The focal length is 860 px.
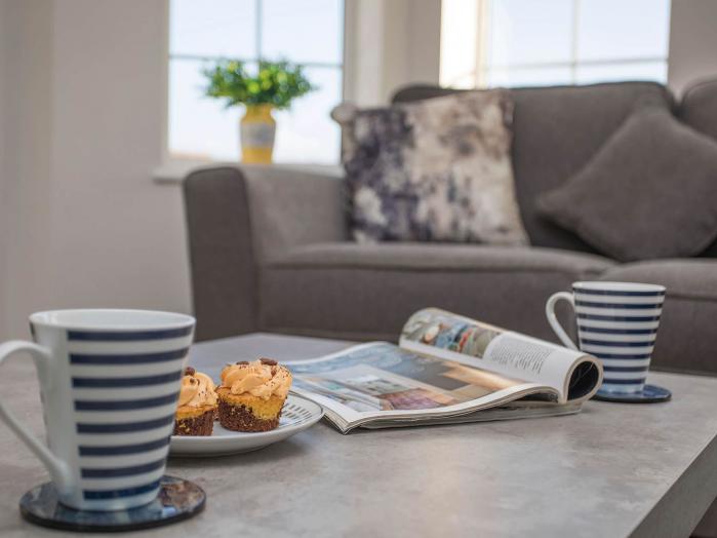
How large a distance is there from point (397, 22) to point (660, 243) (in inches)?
76.4

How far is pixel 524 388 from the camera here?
2.64 feet

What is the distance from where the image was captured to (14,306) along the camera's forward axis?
2.95 metres

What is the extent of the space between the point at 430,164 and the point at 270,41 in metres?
1.42

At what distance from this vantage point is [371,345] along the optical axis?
1.09 metres

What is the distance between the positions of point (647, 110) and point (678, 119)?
14 centimetres

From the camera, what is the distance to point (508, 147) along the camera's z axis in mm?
2388

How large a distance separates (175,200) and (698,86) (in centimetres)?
179

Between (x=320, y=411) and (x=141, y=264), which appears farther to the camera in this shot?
(x=141, y=264)

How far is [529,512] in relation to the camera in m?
0.51

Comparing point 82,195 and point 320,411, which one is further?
point 82,195

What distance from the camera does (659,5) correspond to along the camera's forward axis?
3.62 metres

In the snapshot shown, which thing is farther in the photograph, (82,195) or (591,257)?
(82,195)

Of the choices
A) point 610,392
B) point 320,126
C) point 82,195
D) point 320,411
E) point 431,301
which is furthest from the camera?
point 320,126

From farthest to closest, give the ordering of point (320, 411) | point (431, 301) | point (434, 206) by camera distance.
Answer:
point (434, 206)
point (431, 301)
point (320, 411)

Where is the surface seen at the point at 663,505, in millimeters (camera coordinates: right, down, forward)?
(197, 153, 557)

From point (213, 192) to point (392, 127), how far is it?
60 centimetres

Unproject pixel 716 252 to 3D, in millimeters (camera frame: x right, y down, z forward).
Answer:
(889, -42, 2138)

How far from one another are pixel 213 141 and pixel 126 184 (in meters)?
0.49

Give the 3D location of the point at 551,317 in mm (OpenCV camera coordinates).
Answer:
(223, 56, 997)

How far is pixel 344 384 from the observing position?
870mm

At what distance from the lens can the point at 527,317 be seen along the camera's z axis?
183 cm

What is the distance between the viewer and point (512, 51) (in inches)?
156
